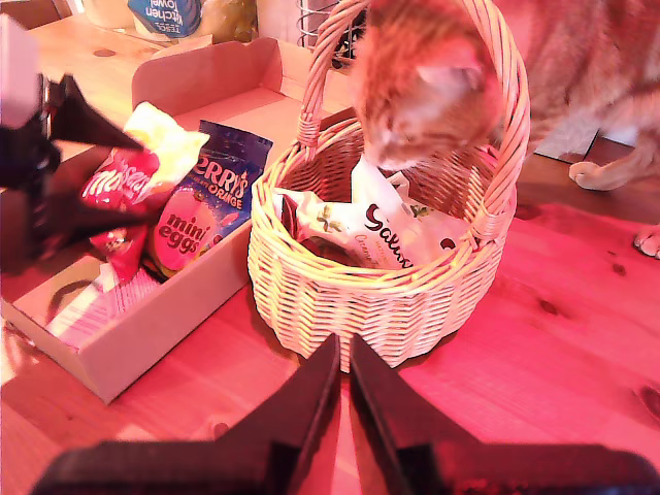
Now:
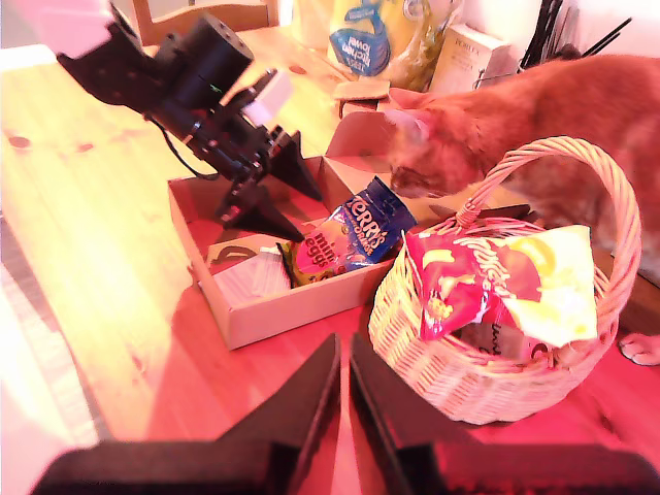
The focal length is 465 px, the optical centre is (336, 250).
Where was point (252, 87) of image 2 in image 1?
out of view
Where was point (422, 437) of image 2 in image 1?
on the gripper
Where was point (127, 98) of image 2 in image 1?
out of view
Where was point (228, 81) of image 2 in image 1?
out of view
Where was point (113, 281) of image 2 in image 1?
out of view
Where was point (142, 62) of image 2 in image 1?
out of view
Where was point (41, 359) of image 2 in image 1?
out of view
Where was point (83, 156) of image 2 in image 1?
out of view
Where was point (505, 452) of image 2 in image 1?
on the gripper
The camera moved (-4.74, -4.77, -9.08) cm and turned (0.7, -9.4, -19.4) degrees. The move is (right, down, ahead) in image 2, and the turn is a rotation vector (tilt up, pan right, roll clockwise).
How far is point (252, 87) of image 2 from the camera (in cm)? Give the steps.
In image 1: out of view, so can't triangulate
Depth ≈ 42.8 cm
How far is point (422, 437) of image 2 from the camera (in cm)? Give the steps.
In image 1: it moves with the camera, so can't triangulate
Depth ≈ 7.9 cm
